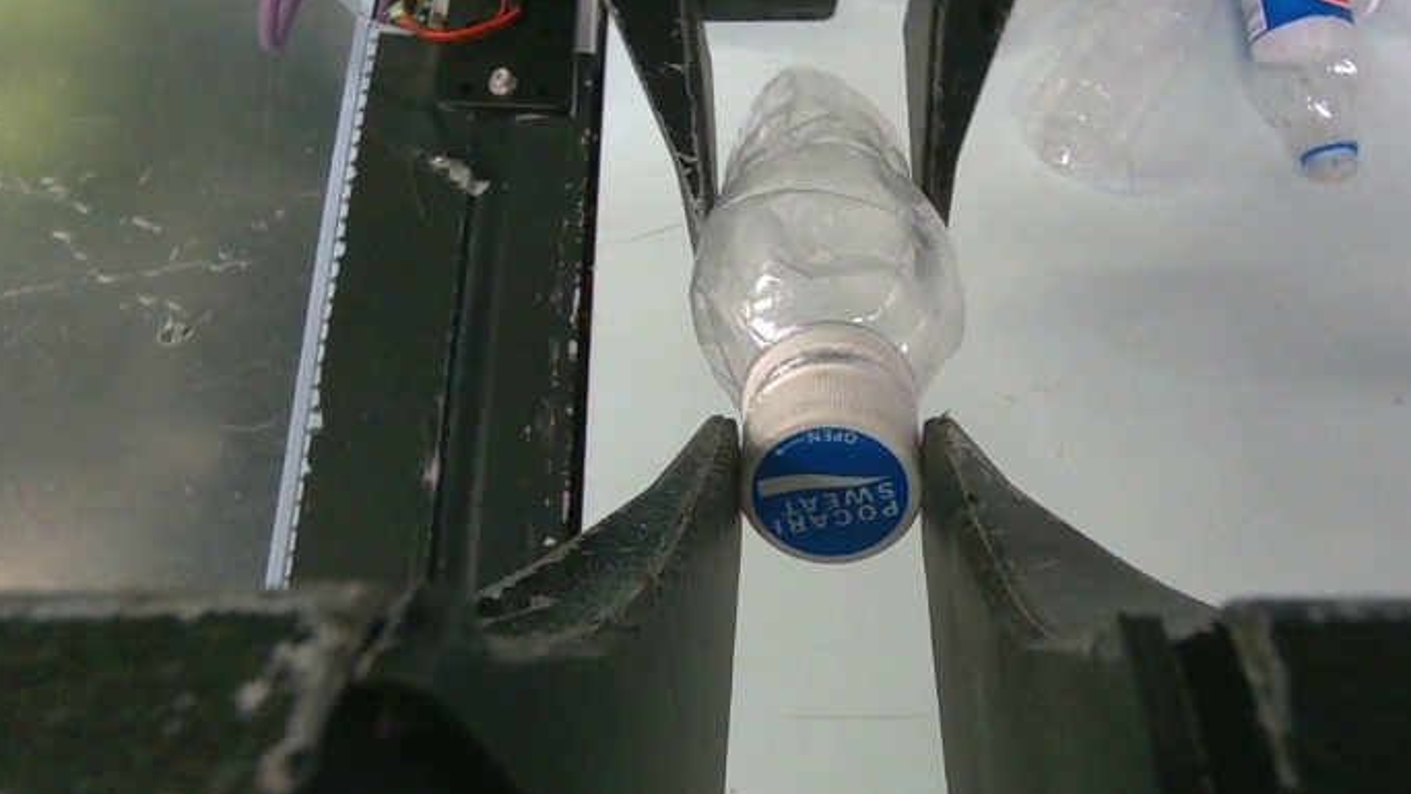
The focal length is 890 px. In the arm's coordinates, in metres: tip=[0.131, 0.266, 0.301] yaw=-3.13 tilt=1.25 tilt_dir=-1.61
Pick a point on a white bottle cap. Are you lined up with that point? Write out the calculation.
White bottle cap: at (832, 397)
Spot straight below the gripper: (832, 433)
Offset right in the image ≈ -0.001 m
Offset up in the image ≈ 0.002 m
Image right, in the arm's axes = (cos(yaw), sin(yaw)) = (cos(-3.13), sin(-3.13)) = (-1.000, -0.012)
Image up, in the arm's axes = (-sin(yaw), cos(yaw)) = (0.012, -1.000)
Move = offset right × image right + offset up × image up = -0.001 × (-1.000, -0.012) + 0.002 × (0.012, -1.000) = (0.001, -0.002) m
Target = tip + move = (0.131, 0.266) + (0.001, -0.002) = (0.132, 0.264) m
Distance to move = √(0.001² + (-0.002)²) = 0.002 m
Lined up (within 0.02 m)? 0.002 < 0.02, so yes
